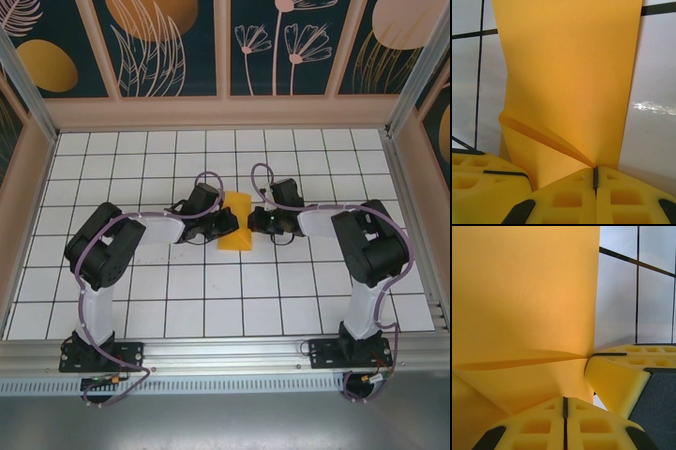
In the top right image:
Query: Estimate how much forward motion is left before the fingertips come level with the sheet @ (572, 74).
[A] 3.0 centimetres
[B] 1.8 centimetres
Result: [A]
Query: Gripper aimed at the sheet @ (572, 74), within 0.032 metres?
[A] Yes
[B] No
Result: [B]
